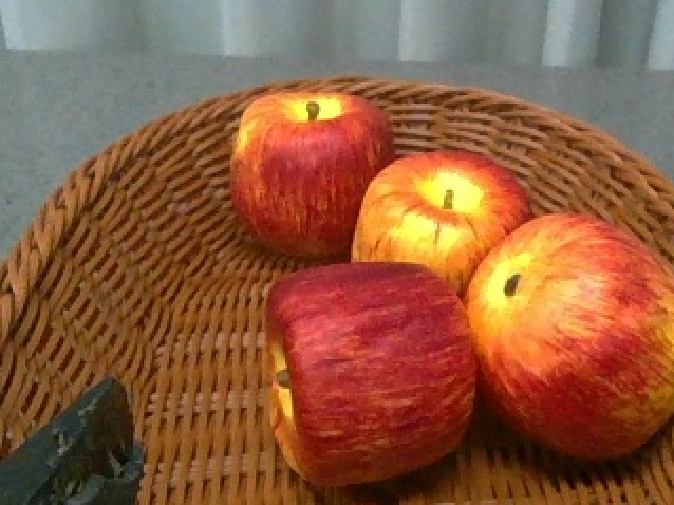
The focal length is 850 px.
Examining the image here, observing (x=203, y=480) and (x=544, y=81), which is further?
(x=544, y=81)

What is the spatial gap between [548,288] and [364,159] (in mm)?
114

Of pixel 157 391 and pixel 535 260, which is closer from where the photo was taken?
pixel 535 260

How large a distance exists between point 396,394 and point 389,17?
17.94 inches

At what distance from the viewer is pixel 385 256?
295mm

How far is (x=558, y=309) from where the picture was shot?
0.769 feet

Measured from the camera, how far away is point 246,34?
0.632 m

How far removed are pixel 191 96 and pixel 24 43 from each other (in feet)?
0.523

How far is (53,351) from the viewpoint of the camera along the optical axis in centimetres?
27.3

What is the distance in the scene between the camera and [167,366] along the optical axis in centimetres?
32.0

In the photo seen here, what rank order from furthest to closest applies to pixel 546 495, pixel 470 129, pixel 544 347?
pixel 470 129 → pixel 546 495 → pixel 544 347

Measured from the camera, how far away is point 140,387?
0.303 metres

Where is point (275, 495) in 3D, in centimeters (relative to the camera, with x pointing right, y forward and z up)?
(-1.8, 26.5, -7.4)

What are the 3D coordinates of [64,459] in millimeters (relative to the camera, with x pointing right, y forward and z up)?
(-27, 88, -21)

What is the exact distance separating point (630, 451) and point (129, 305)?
7.26 inches

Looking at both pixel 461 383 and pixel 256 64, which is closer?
pixel 461 383

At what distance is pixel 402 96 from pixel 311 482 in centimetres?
21.1

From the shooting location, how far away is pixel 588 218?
25.4cm

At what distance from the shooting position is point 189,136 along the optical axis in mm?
377

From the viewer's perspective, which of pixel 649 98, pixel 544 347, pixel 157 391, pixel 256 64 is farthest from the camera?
pixel 256 64

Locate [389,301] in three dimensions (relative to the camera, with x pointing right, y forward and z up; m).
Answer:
(0.015, 0.243, -0.014)

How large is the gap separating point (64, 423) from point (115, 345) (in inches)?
8.45

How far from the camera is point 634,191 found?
327mm
